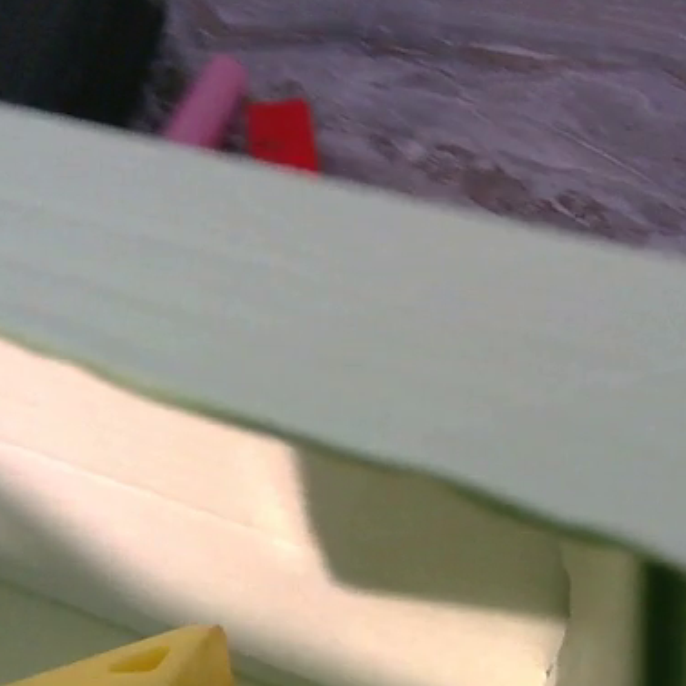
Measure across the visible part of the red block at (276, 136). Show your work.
True size ≈ 3.0 cm
Edges: (247, 136), (313, 136)
Size in pixels = 313 − 247 = 66 px
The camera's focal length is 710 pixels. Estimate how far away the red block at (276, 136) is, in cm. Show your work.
Distance from the camera = focal length × true size ÷ size in pixels = 710 × 3.0 ÷ 66 = 32.3 cm
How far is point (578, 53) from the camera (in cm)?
40.2
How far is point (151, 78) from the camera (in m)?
0.38
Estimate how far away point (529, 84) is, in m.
0.39
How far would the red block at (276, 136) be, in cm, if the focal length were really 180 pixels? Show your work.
Distance from the camera = focal length × true size ÷ size in pixels = 180 × 3.0 ÷ 66 = 8.2 cm
